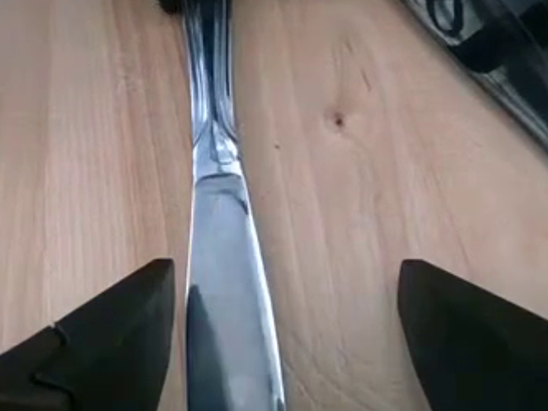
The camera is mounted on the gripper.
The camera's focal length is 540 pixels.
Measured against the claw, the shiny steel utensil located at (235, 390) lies left.
